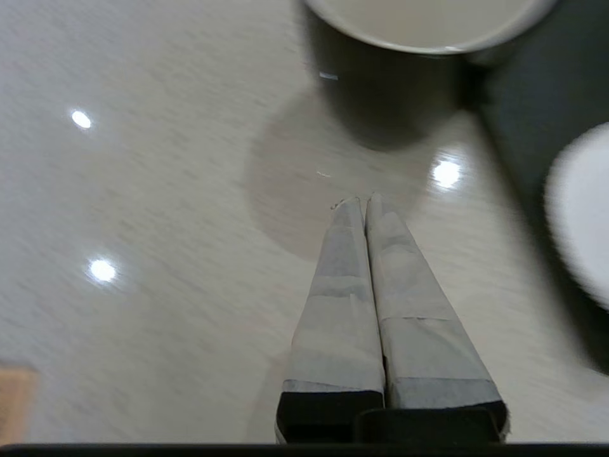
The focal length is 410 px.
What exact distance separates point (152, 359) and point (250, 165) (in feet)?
0.375

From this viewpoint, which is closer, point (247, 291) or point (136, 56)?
point (247, 291)

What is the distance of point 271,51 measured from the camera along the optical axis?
0.858ft

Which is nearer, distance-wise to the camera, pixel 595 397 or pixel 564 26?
pixel 595 397

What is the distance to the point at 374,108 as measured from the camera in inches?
6.69

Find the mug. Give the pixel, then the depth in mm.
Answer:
(387, 83), 147 mm

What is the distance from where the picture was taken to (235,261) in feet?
0.723

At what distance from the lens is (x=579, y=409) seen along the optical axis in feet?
0.603

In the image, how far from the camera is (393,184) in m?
0.227

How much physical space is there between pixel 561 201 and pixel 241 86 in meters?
0.190

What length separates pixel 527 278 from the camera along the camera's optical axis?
0.203 m

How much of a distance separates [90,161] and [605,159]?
28.3 cm

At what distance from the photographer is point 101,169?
0.245 m

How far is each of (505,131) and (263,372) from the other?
183 mm

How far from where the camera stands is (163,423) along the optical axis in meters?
0.198

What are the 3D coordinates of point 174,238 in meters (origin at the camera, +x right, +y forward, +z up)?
(-0.070, 0.227, -0.005)

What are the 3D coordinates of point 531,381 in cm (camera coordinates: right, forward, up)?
(10.8, 18.9, -7.3)

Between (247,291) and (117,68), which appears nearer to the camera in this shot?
(247,291)
